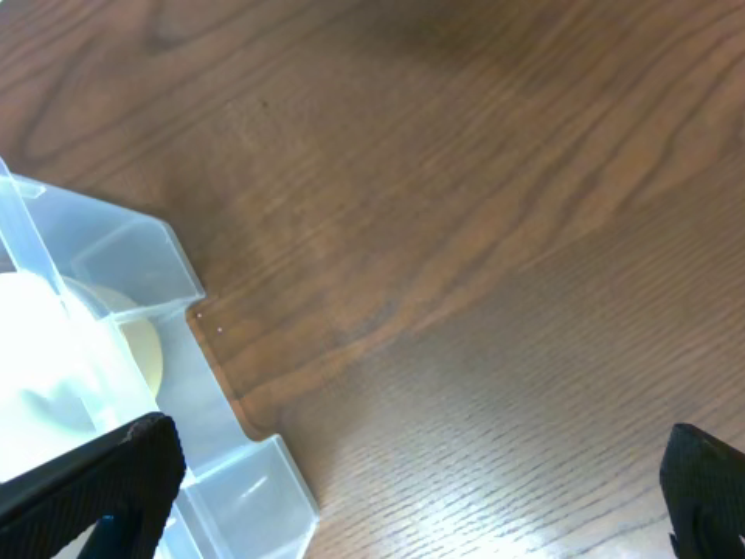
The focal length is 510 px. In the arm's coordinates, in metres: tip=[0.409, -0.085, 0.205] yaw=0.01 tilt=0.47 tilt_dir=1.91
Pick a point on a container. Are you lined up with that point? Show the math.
Container: at (6, 224)
Where the gripper would land: (472, 338)
Offset right in the picture ≈ -0.187 m
Offset up in the picture ≈ 0.057 m
Picture right, in the arm's axes = (cos(yaw), sin(yaw)) = (cos(0.01), sin(0.01)) = (1.000, 0.010)
Picture up, in the arm's axes = (-sin(yaw), cos(yaw)) = (-0.010, 1.000)
Move = offset right × picture right + offset up × picture up = -0.187 × (1.000, 0.010) + 0.057 × (-0.010, 1.000) = (-0.188, 0.055) m
New position = tip + move = (0.409, -0.085) + (-0.188, 0.055) = (0.221, -0.030) m
Length of the move = √((-0.188)² + 0.055²) = 0.196 m
Lined up (within 0.02 m)? 0.196 ≥ 0.02, so no
